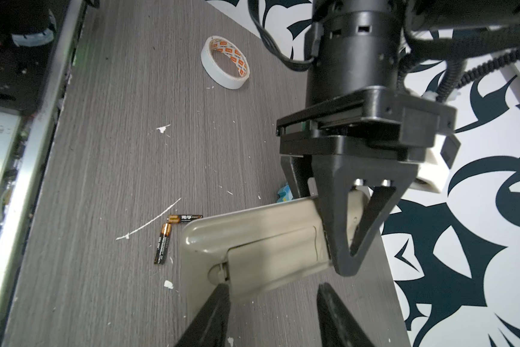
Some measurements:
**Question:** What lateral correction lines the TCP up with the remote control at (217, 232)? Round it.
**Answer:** 3 centimeters left

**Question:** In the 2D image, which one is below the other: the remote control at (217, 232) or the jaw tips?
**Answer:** The jaw tips

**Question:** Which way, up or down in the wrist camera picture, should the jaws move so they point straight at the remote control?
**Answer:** Up

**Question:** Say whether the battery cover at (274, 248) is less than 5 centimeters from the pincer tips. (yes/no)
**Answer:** Yes

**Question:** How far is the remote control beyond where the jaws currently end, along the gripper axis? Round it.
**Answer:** 2 centimeters

